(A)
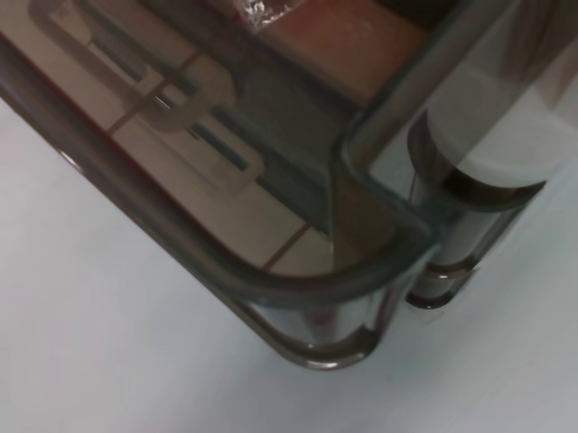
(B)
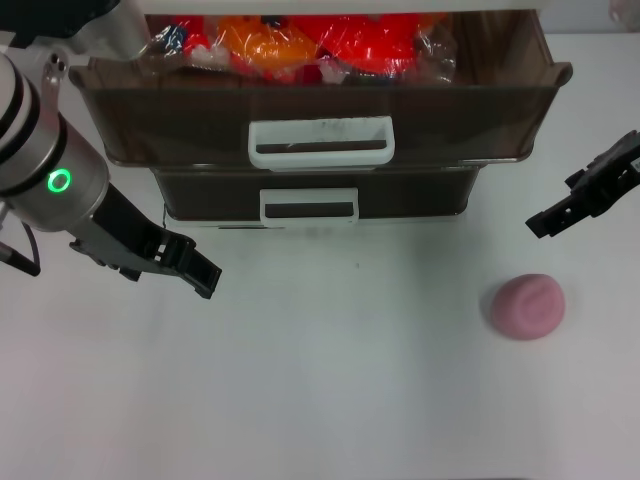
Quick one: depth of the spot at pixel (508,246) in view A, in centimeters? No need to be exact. 33
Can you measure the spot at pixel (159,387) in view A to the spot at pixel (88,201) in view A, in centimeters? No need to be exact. 12
